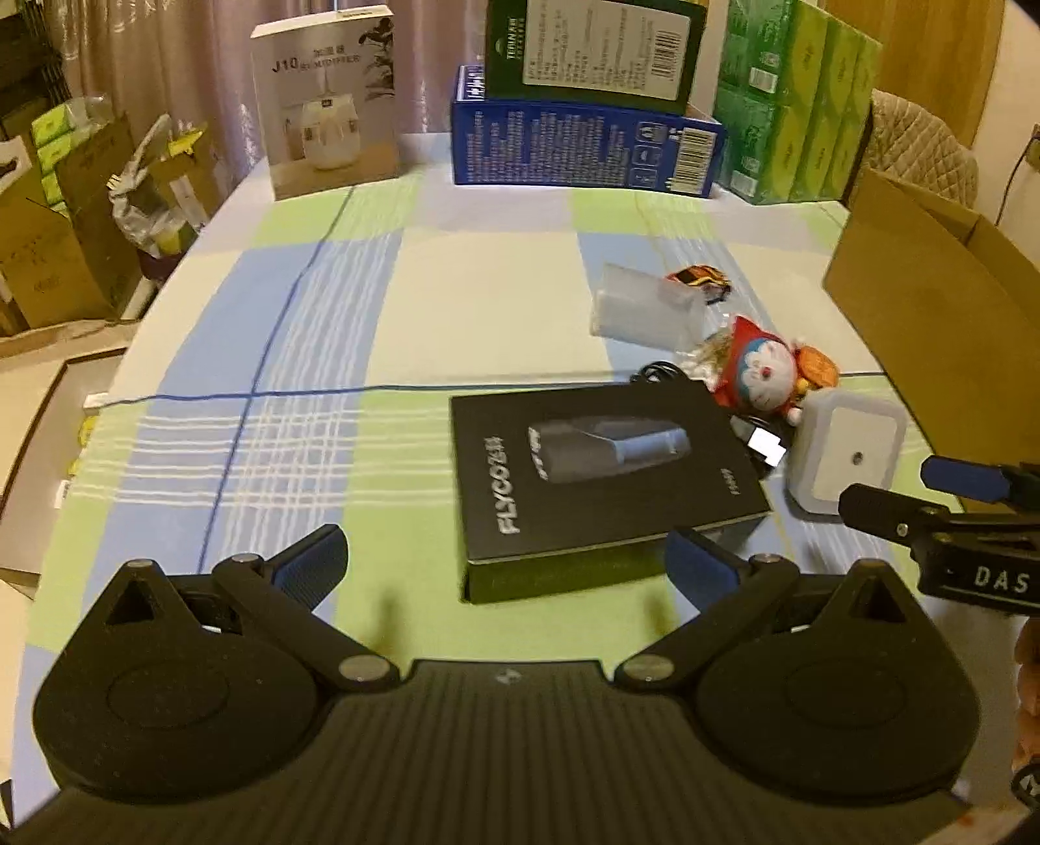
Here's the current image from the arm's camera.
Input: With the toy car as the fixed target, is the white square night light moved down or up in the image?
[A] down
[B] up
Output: B
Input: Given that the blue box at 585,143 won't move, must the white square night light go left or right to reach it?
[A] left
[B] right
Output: A
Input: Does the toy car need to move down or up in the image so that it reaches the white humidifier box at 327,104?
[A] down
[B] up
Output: B
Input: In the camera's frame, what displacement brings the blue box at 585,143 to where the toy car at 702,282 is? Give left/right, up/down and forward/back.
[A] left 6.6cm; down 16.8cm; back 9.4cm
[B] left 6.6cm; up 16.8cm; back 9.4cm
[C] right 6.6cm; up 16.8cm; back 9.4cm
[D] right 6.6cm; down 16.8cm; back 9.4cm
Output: D
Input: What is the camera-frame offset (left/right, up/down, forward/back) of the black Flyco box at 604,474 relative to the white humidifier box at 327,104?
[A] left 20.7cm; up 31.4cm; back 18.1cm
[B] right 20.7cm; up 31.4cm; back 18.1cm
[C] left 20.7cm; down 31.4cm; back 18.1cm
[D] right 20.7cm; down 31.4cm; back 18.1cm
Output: D
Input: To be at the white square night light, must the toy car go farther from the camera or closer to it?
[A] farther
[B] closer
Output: B
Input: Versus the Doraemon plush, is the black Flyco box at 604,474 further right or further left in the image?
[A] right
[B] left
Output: B
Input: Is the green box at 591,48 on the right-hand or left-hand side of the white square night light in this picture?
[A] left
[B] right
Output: A
